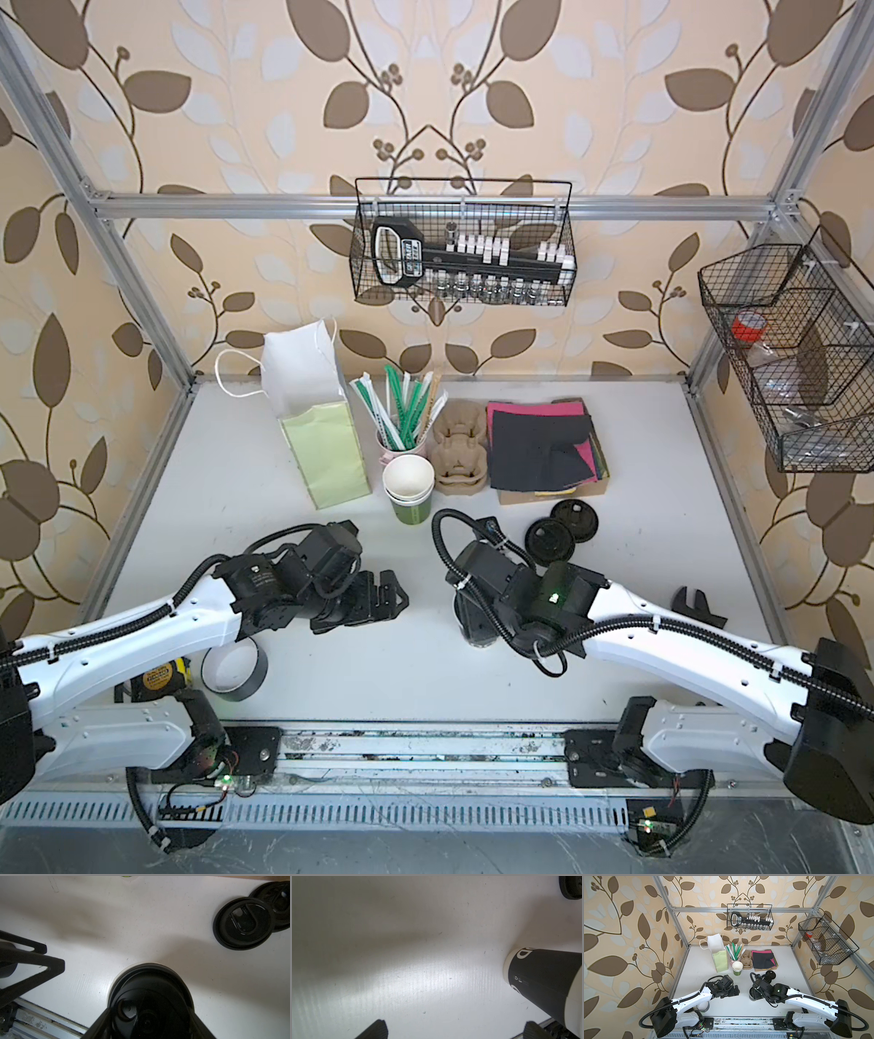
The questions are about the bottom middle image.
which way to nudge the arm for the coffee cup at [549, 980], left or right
right

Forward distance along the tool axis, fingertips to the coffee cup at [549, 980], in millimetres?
62 mm

